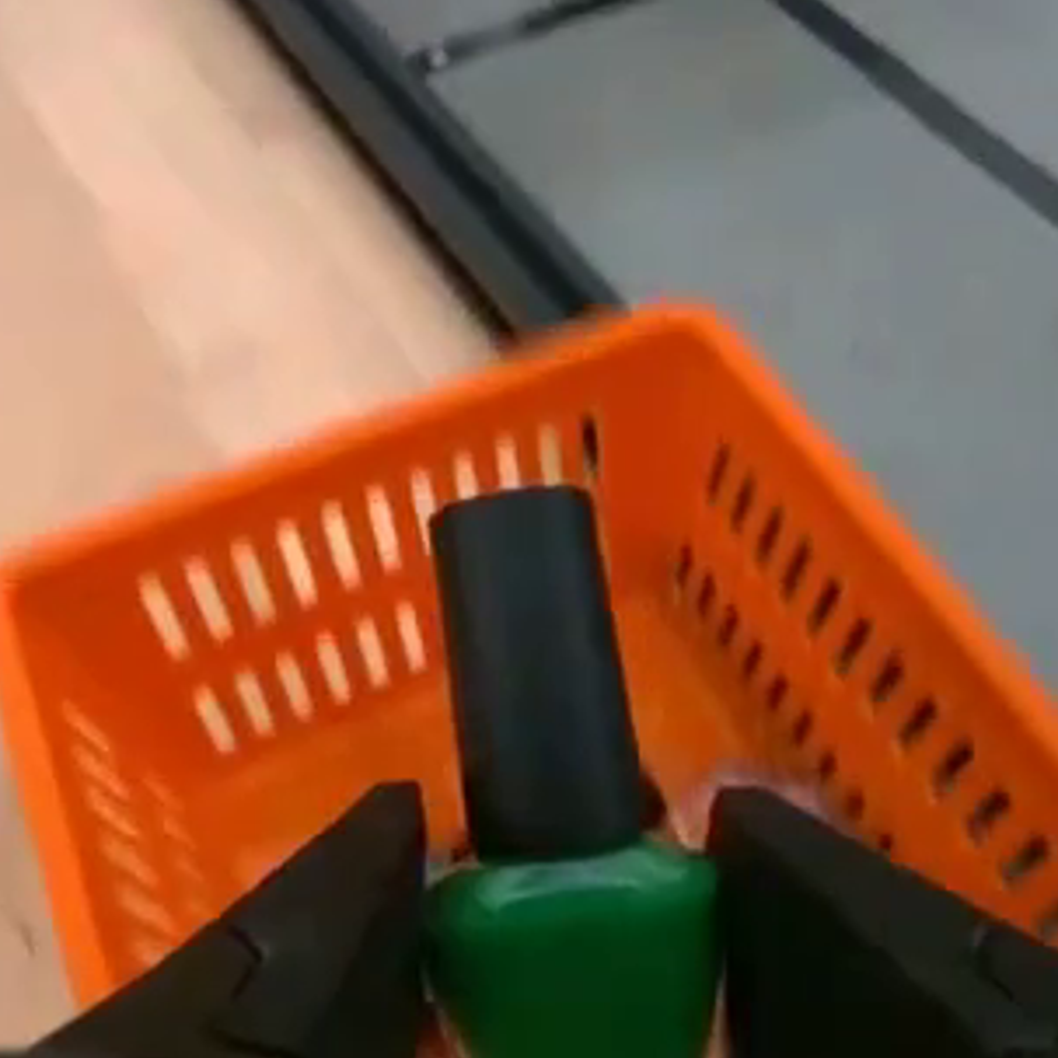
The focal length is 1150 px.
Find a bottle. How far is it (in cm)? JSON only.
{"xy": [570, 920], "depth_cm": 8.7}
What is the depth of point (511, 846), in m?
0.091
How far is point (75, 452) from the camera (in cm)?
23.7
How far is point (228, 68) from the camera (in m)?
0.313
